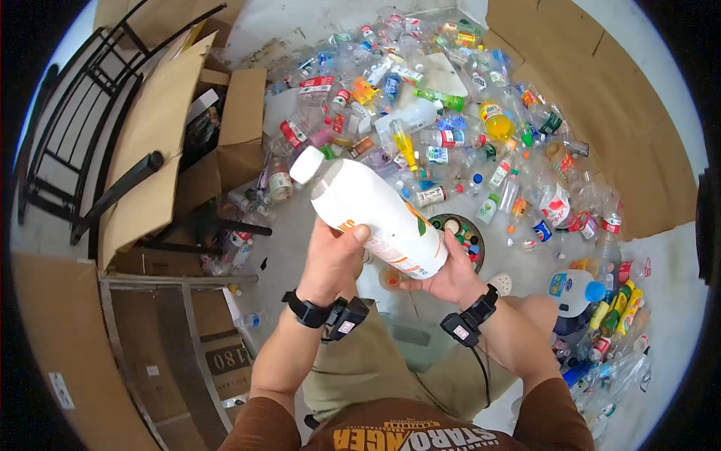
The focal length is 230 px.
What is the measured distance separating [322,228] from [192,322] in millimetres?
665

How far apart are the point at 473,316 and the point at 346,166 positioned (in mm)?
301

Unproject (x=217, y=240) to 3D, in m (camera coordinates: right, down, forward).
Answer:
(-0.727, 0.075, 0.993)

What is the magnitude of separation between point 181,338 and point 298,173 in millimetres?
762

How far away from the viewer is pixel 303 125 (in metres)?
0.928

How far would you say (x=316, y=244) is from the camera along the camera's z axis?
27.6 centimetres

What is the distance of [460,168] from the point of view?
0.795 m

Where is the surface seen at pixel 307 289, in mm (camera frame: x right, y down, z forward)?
(-68, 78, 273)

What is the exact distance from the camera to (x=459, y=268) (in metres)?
0.321

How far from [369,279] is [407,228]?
687 mm

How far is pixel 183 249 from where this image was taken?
96.4cm

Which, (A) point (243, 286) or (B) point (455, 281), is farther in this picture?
(A) point (243, 286)

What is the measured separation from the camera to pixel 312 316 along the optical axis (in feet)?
0.900

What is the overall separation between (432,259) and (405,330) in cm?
64.5

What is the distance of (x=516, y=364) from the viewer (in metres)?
0.258

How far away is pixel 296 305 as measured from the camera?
0.276m

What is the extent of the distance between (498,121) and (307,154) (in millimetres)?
861

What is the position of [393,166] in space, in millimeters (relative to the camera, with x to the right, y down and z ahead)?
(121, -234, 891)

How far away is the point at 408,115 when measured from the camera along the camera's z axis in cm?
82.8
